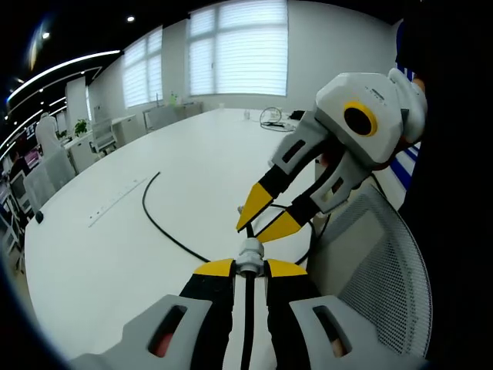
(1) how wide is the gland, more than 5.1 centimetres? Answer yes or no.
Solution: No.
